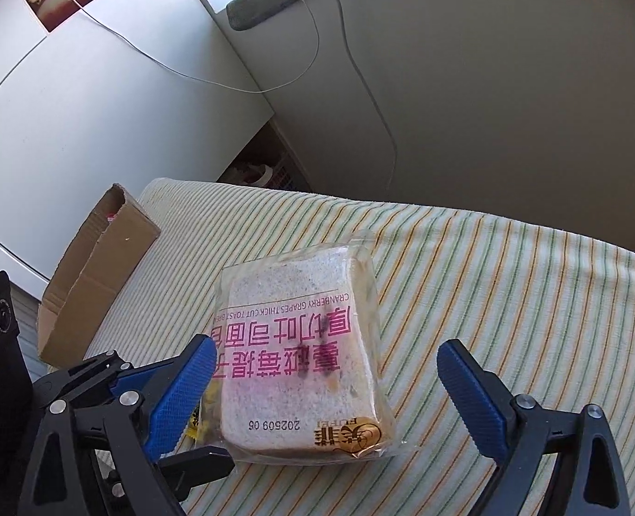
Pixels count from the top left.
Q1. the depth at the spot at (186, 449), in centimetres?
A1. 15.5 cm

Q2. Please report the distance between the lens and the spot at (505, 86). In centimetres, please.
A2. 30.3 cm

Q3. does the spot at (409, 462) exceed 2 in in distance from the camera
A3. yes

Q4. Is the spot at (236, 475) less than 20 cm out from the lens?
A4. yes

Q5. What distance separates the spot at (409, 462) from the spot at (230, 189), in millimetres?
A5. 294 mm

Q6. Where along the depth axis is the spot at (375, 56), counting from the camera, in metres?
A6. 0.386 m

